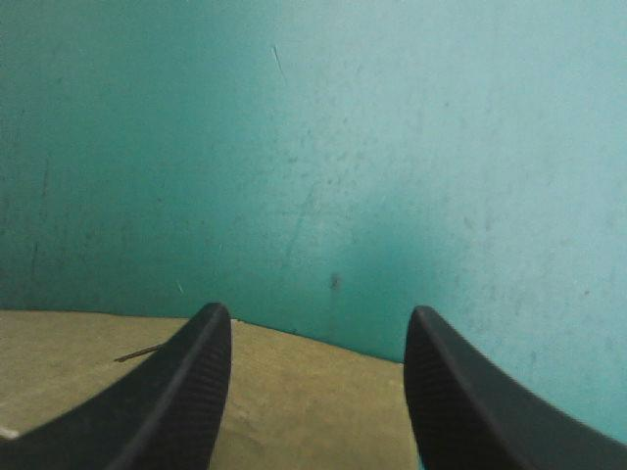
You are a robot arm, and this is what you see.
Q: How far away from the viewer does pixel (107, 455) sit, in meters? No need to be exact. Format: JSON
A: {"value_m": 0.06}
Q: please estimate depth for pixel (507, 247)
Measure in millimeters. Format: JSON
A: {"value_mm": 264}
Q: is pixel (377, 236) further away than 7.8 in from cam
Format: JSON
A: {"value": true}
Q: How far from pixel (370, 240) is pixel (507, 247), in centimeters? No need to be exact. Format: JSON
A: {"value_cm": 7}
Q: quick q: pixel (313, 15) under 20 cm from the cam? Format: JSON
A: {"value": false}
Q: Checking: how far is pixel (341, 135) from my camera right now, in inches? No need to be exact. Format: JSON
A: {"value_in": 11}
